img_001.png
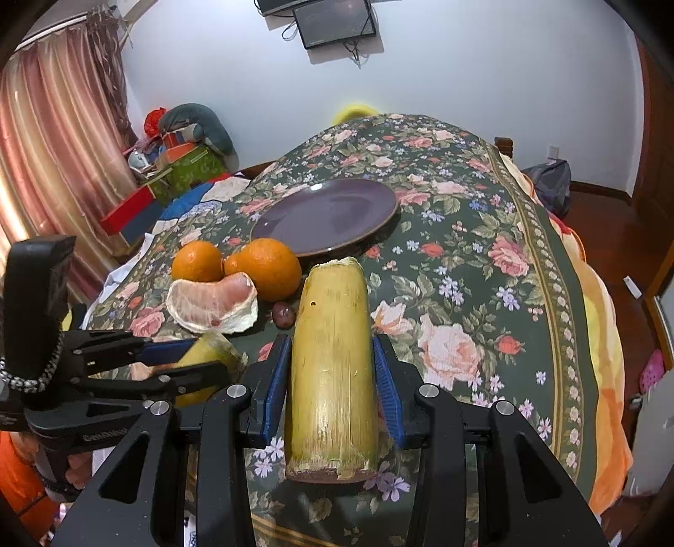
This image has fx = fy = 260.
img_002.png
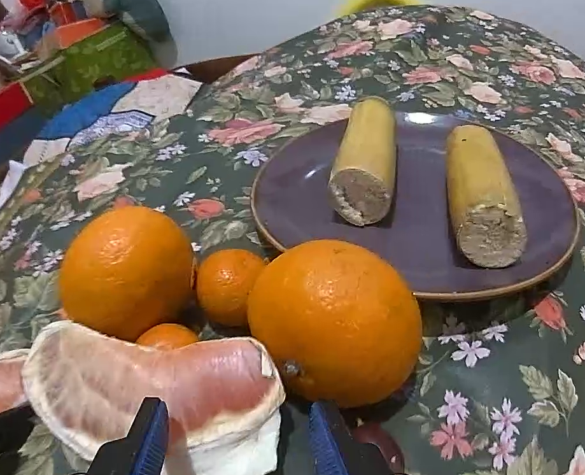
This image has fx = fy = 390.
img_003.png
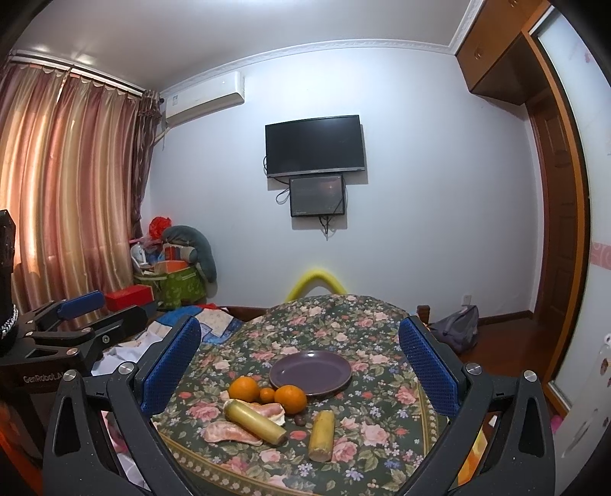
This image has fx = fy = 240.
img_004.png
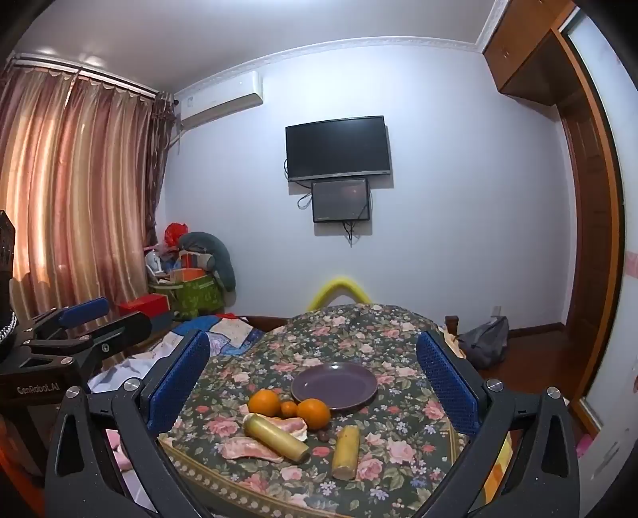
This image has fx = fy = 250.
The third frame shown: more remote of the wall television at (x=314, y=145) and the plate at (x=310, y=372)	the wall television
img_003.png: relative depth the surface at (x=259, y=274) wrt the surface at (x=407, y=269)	0.25 m
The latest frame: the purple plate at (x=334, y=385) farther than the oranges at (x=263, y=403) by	0.12 m
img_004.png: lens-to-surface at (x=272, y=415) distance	0.41 m
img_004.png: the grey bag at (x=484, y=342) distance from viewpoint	1.23 m
